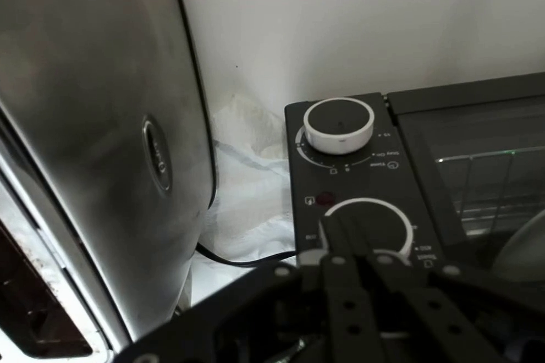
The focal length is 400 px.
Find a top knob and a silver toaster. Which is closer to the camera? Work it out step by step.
Top knob: pixel (338, 118), depth ≈ 24.1 cm
Silver toaster: pixel (64, 168), depth ≈ 14.3 cm
Compare the depths: 14.3 < 24.1
Answer: silver toaster
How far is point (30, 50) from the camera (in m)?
0.13
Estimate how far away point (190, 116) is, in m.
0.26
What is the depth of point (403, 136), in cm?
24.9
